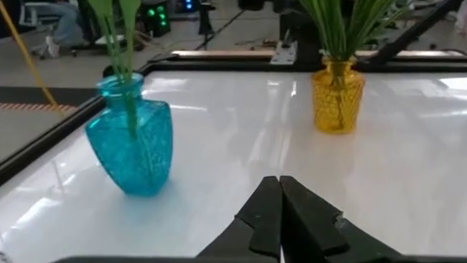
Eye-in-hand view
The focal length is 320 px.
1. Give the horizontal direction the yellow vase at (338, 82) has to move in to be centred in the image.
left
2. Moving the yellow vase at (338, 82) toward the teal vase at (130, 129): up or down, as seen in the picture?
down
3. Is the gripper opening of 4.8 cm wide enough to fit around the yellow vase at (338, 82)? Yes or no?
No
